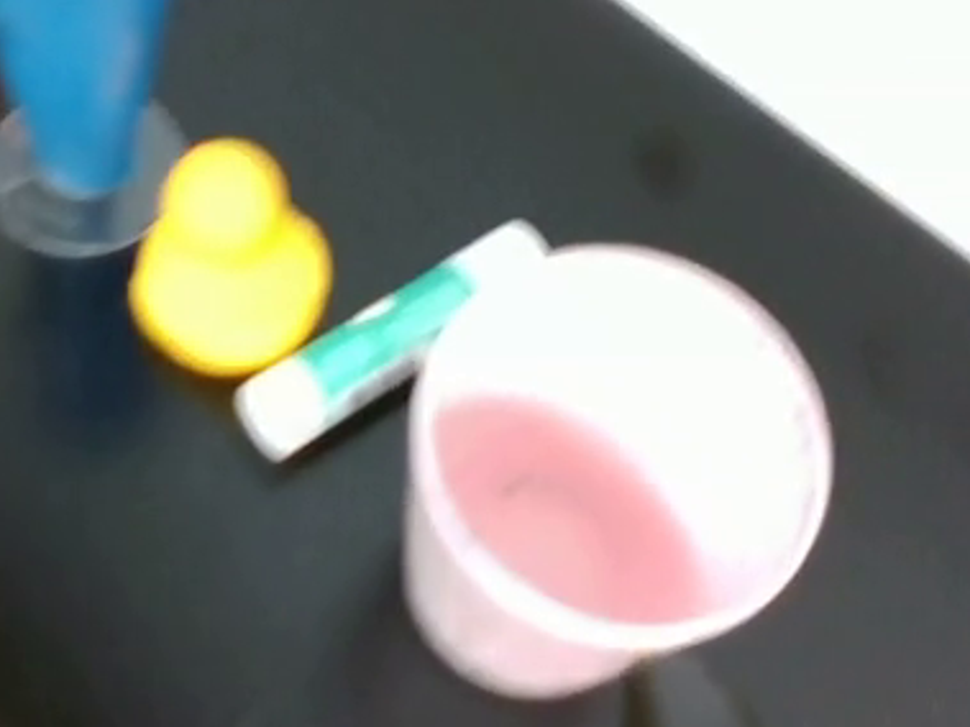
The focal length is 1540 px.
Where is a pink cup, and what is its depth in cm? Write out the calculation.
Location: (630, 344)
Edge pixels: (523, 275), (676, 649)
Apparent span = √((676 - 523)² + (649 - 275)²) = 404 px
Actual span ≈ 8.2 cm
Distance from the camera = focal length · actual span / apparent span = 1540 · 8.2 / 404 = 31.3 cm
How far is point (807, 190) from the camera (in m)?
0.452
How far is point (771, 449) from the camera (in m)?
0.325
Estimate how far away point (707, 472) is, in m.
0.347
